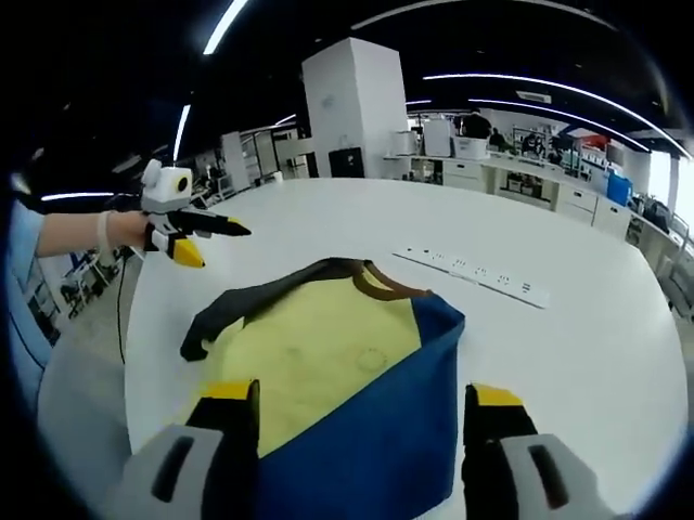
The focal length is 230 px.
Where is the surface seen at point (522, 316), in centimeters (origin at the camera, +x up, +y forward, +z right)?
(-5.3, 25.7, 22.8)

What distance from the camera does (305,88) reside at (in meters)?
2.367

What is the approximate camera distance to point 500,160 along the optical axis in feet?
6.233

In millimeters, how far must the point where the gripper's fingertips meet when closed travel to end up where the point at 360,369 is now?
98

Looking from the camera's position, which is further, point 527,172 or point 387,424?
point 527,172

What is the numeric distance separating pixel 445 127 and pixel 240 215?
1987mm

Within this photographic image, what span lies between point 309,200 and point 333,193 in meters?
0.113

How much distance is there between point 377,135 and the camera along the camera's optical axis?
2.393 m

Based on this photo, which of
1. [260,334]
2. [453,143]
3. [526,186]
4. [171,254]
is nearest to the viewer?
[171,254]

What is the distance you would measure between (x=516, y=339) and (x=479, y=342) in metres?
0.053

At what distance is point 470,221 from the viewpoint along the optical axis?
523 millimetres

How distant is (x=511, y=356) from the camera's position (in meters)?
0.213

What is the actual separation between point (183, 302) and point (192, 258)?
0.274 m

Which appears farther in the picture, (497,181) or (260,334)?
(497,181)

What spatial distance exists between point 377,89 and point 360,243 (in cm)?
281.9

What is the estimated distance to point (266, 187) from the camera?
4.633 ft

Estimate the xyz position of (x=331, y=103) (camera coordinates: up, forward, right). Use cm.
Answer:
(224.7, 228.6, -34.8)

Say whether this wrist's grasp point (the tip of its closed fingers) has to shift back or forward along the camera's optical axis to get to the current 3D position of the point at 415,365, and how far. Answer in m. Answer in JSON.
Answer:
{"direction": "forward", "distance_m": 0.071}

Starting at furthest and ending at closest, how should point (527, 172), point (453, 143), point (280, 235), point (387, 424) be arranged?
point (453, 143) > point (527, 172) > point (280, 235) > point (387, 424)

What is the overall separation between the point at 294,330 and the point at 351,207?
52.1 centimetres

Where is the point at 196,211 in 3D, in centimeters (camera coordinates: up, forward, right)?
(10.1, 27.1, -24.3)

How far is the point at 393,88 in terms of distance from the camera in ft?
7.369

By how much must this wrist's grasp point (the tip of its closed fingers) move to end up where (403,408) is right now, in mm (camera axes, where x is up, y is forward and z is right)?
(-57, 45, 28)

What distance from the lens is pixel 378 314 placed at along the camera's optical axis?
285 millimetres

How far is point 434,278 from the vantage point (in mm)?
353

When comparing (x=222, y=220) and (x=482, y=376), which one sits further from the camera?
(x=222, y=220)

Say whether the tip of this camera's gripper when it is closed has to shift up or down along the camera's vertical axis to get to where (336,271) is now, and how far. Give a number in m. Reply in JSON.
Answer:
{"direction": "up", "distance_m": 0.068}
